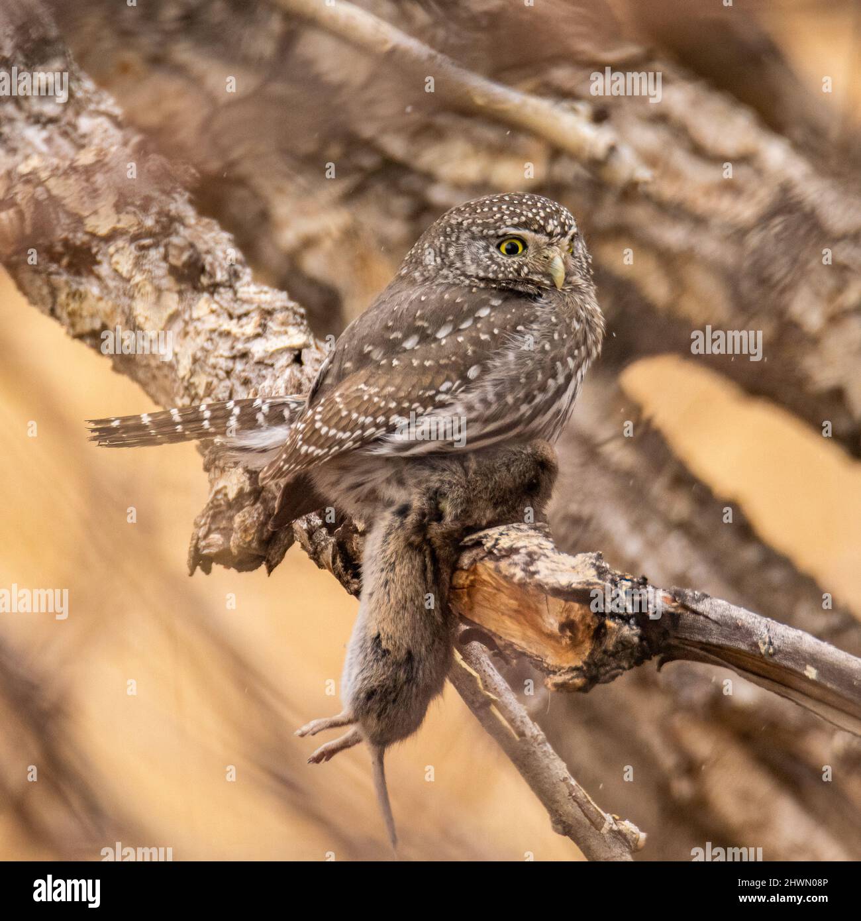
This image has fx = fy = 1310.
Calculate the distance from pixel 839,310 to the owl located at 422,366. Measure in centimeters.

approximately 13.5 centimeters

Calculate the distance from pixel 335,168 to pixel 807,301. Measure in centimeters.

approximately 15.6 centimeters

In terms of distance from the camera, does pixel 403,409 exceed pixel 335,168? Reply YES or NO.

NO

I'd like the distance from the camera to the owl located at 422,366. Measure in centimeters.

approximately 36.5 centimeters

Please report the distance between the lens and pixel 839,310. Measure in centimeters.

approximately 40.3 centimeters

